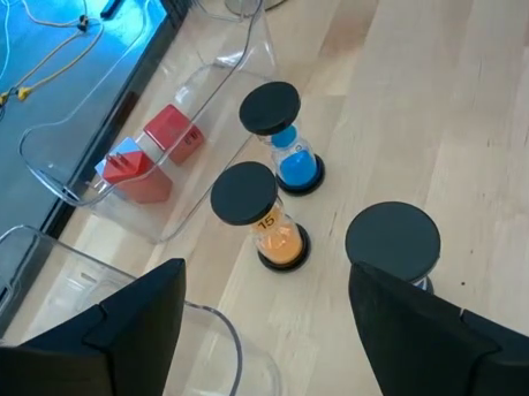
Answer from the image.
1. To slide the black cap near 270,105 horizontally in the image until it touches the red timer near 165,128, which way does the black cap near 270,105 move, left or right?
left
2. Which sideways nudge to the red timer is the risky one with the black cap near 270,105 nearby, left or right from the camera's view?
right
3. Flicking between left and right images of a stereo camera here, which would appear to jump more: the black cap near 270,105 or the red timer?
the black cap
